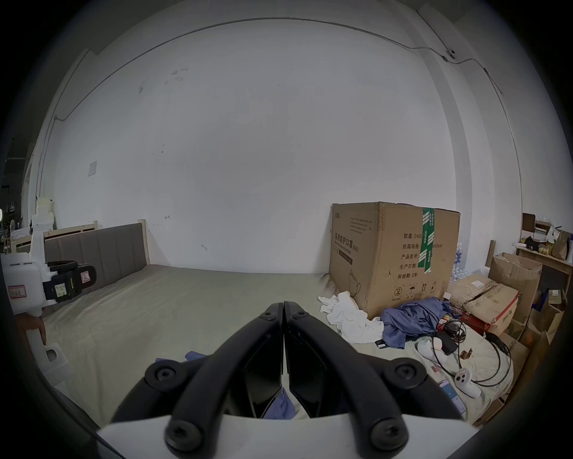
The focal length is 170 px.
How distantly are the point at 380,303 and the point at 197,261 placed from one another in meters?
1.236

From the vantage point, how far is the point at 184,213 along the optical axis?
1140 millimetres

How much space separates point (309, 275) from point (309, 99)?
1.313 m

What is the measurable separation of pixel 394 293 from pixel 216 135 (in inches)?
57.28

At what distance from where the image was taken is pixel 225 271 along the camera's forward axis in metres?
1.153

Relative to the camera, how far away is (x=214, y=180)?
1115 millimetres

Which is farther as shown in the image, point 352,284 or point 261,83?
point 261,83

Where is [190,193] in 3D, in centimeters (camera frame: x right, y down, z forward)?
(-71.6, -27.1, 112.3)

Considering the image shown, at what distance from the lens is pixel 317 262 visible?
1.207 meters

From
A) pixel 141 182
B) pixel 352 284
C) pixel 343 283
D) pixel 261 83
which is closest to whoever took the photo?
pixel 352 284

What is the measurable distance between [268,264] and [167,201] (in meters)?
0.944

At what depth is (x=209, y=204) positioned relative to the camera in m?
1.136

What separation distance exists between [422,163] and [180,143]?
6.654 feet

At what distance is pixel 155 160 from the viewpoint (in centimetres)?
107.4

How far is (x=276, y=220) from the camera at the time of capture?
1.160 metres

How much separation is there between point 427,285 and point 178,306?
1172 millimetres

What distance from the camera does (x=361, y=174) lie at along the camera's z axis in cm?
112.0

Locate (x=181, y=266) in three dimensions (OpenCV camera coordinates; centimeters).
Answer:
(-85.0, 29.4, 119.1)

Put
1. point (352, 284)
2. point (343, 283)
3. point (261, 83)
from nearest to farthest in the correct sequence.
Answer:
point (352, 284)
point (343, 283)
point (261, 83)

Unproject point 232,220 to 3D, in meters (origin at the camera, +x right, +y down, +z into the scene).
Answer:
(-0.380, -0.068, 1.155)

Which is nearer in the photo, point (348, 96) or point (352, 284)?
point (352, 284)

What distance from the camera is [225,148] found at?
1.085m

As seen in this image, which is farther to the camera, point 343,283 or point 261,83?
point 261,83
